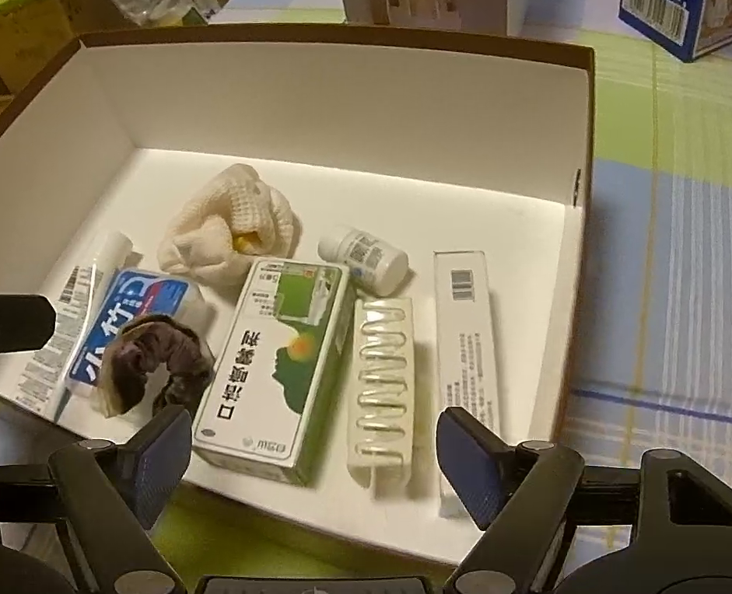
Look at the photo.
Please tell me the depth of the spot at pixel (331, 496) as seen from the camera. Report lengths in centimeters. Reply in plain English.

I'd estimate 27.2 cm.

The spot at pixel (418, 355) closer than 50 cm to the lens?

Yes.

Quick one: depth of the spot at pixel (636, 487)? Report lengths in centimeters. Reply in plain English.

Depth: 8.3 cm.

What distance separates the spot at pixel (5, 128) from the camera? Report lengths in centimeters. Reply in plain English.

Close to 30.9 cm.

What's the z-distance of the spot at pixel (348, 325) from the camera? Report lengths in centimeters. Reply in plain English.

The camera is 32.2 cm from the spot at pixel (348, 325).

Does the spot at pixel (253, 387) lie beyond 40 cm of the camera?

No.

